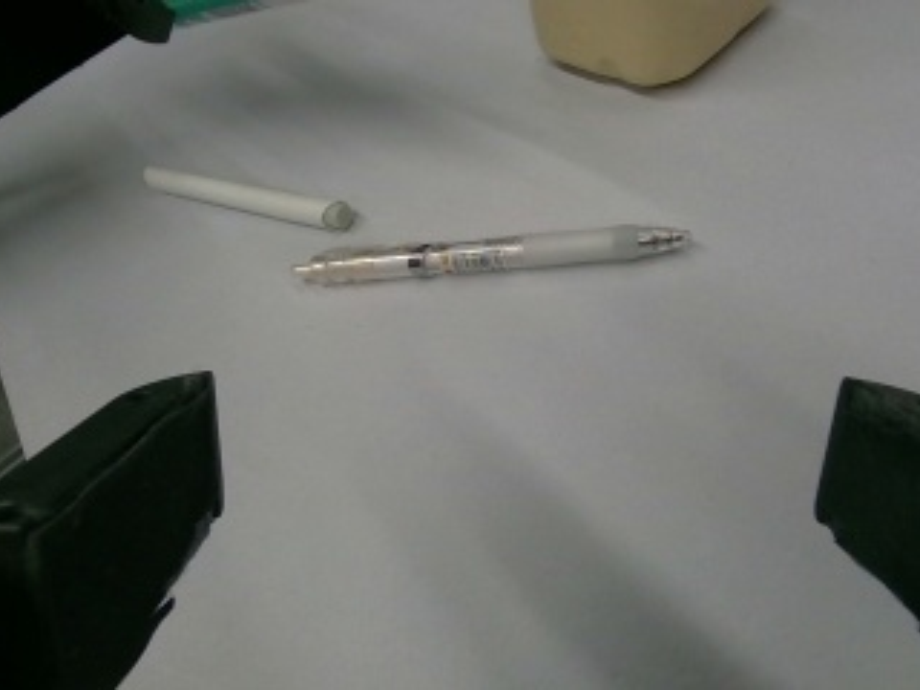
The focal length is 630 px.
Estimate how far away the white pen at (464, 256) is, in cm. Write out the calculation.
Actual size ≈ 14.5 cm
Edges: (294, 270), (687, 238)
Apparent size = √((687 − 294)² + (270 − 238)²) = 394 px
Distance from the camera = focal length × actual size / apparent size = 630 × 14.5 / 394 = 23.2 cm
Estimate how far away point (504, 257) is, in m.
0.22
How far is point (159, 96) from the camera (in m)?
0.41
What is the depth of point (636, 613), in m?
0.15
